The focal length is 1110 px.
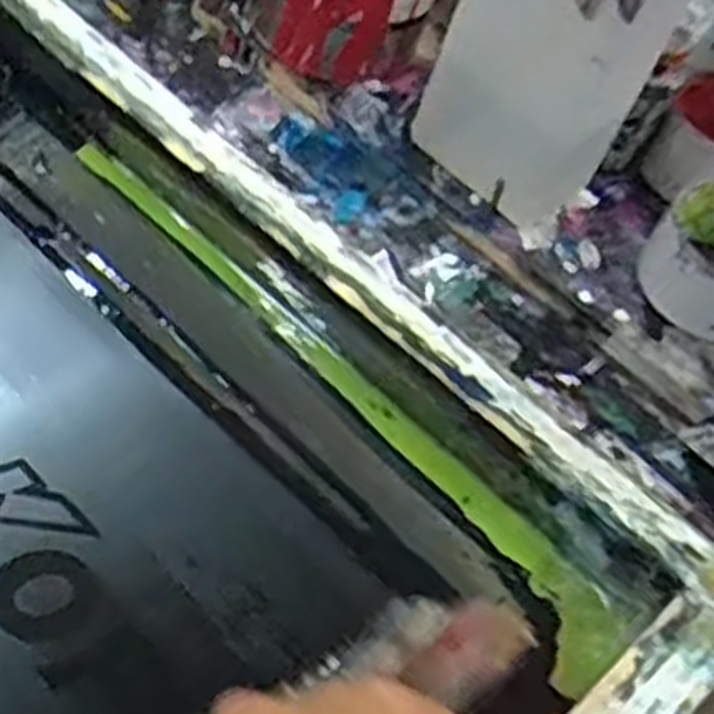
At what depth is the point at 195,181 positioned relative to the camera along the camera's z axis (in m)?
0.584

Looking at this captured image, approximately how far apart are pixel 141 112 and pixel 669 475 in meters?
0.336

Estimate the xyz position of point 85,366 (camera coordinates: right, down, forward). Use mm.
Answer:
(-131, 4, 529)

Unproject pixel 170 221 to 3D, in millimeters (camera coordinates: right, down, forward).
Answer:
(-102, -74, 599)

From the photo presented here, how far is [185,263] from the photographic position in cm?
58.6

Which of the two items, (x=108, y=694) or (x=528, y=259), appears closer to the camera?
(x=108, y=694)

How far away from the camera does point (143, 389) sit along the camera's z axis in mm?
529

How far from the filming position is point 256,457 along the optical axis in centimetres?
52.3

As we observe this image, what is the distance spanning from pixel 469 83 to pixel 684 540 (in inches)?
10.78

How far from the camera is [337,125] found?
67.8 centimetres

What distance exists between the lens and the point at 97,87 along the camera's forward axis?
0.602 metres

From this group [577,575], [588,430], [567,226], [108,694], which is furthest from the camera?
[567,226]

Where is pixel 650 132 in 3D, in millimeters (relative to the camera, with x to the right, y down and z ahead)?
(167, -129, 666)

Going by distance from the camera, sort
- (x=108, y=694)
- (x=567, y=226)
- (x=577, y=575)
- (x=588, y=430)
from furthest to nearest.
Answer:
(x=567, y=226), (x=588, y=430), (x=577, y=575), (x=108, y=694)

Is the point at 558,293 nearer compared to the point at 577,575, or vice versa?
the point at 577,575

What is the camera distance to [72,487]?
0.492m

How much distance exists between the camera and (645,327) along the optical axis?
627 millimetres

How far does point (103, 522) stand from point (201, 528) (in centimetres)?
4.4

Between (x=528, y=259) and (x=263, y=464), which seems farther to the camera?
(x=528, y=259)

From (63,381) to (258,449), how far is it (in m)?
0.099

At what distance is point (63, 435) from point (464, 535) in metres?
0.191

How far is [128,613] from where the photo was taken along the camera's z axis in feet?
1.545

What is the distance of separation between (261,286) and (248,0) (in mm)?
238
